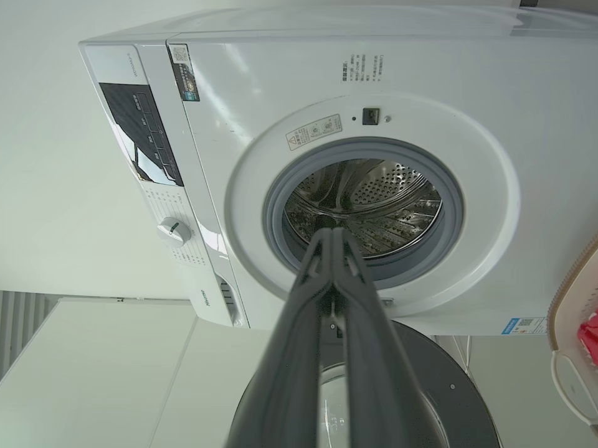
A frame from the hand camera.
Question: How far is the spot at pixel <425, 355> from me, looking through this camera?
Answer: 0.57 m

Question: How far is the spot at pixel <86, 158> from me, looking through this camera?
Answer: 1.19 m

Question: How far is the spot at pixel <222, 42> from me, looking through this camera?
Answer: 0.35 m

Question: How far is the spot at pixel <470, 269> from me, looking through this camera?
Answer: 0.56 m

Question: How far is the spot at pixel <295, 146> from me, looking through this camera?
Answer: 0.45 m

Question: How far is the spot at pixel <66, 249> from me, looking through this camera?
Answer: 1.52 m

